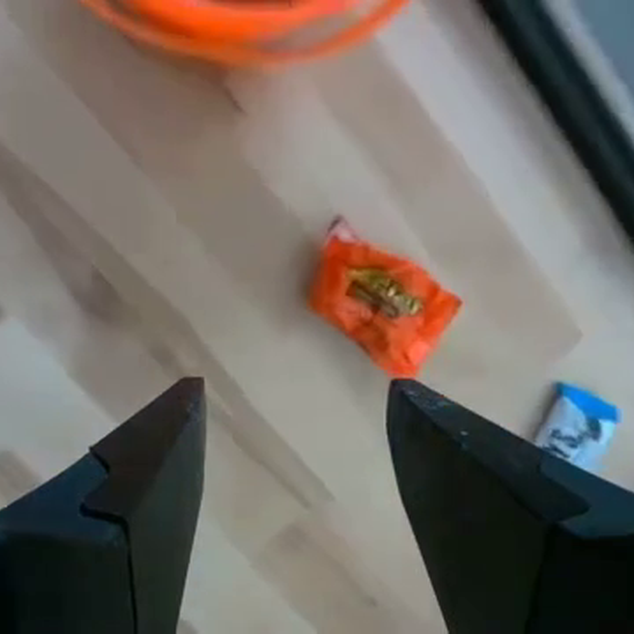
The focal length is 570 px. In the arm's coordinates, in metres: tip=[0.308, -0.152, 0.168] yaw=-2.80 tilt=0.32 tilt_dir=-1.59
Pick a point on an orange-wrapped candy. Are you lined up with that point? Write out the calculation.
Orange-wrapped candy: pixel (383, 302)
Where the gripper would land: (236, 330)
Error right in the image ≈ 0.070 m
Error up in the image ≈ 0.015 m
Image right, in the arm's axes = (cos(yaw), sin(yaw)) = (cos(-2.80), sin(-2.80)) = (-0.942, -0.335)
Image up, in the arm's axes = (-sin(yaw), cos(yaw)) = (0.335, -0.942)
Move = error right * image right + error up * image up = 0.070 * (-0.942, -0.335) + 0.015 * (0.335, -0.942) = (-0.061, -0.038) m
Target = tip + move = (0.308, -0.152) + (-0.061, -0.038) = (0.247, -0.190) m
Length of the move = sqrt((-0.061)^2 + (-0.038)^2) = 0.072 m
Lined up (within 0.02 m)? 0.072 >= 0.02, so no
